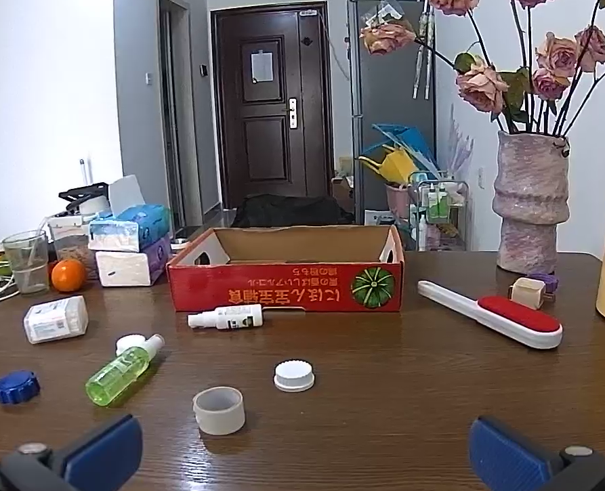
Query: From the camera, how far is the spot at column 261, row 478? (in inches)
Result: Around 14.7 in.
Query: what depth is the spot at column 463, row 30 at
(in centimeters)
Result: Around 233.6 cm.
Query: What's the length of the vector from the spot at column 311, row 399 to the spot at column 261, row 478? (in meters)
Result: Around 0.124 m.
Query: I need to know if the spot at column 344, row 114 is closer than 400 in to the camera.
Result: Yep.
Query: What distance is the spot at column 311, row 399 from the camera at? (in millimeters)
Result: Around 483 mm.
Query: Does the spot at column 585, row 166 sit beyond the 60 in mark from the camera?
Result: Nope.
